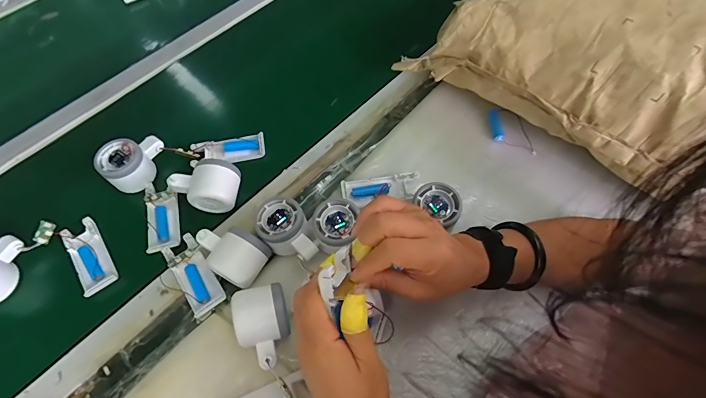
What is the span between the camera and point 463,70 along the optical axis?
1.614 feet

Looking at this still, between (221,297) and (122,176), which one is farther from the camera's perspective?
(122,176)

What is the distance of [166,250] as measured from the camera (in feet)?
1.55

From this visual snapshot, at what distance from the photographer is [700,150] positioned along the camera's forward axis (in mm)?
394

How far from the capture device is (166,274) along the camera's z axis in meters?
0.46

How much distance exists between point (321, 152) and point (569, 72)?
32.2 centimetres

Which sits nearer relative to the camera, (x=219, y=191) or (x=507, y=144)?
(x=219, y=191)

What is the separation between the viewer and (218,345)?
0.42 m

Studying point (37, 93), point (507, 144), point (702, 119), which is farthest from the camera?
point (37, 93)

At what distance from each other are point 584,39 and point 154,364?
0.58m

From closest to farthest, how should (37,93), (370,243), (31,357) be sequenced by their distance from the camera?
(370,243), (31,357), (37,93)

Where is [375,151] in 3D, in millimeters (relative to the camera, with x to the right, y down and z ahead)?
(32, -69, 546)

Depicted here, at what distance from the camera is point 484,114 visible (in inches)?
21.63

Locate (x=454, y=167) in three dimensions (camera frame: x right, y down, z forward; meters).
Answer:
(0.142, -0.043, 0.525)

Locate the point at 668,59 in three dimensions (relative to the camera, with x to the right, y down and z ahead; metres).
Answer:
(0.320, -0.142, 0.382)

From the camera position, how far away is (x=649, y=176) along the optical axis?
1.423 feet

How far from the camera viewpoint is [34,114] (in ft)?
2.22

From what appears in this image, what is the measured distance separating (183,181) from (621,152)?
1.724ft

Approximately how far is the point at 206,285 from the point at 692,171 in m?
0.56

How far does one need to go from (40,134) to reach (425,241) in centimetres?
60.9

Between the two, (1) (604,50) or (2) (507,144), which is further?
(2) (507,144)

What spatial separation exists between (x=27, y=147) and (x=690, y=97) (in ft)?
2.77

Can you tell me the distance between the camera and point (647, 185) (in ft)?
1.45
